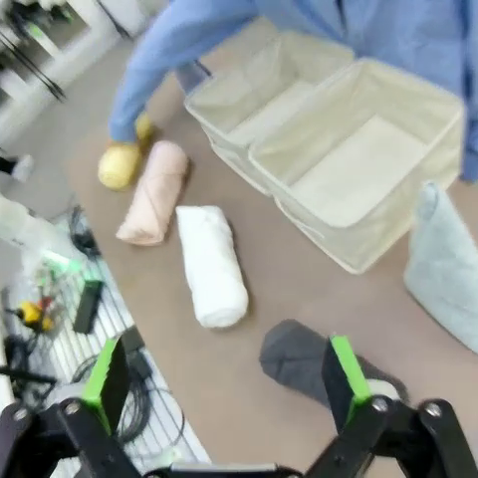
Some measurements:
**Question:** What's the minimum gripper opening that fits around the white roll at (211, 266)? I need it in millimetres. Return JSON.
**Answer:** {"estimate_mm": 83}

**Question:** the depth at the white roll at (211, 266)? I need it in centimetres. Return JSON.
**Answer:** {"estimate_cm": 55.5}

